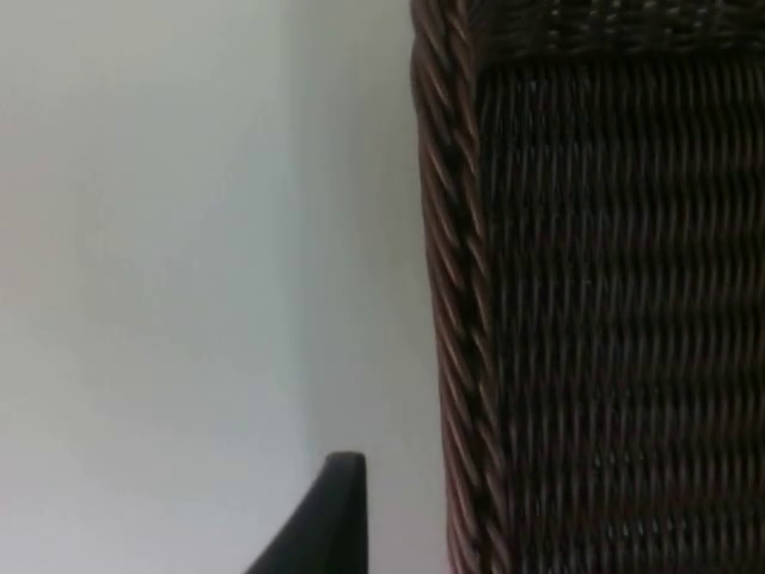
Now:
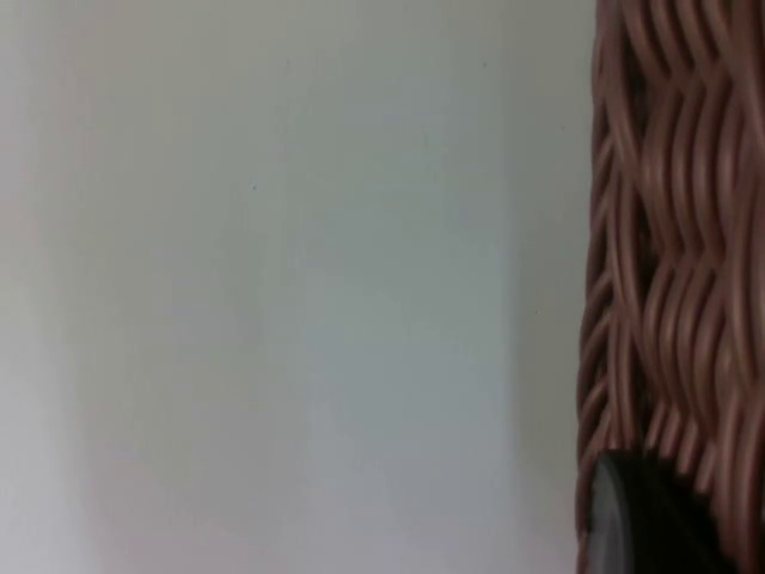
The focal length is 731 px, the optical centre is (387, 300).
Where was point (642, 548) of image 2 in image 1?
on the gripper
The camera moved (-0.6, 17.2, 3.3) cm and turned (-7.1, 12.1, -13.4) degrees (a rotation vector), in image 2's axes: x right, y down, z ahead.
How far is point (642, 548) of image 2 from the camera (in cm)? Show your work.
Match in image 1: it moves with the camera, so can't triangulate
Estimated depth ≈ 11.0 cm
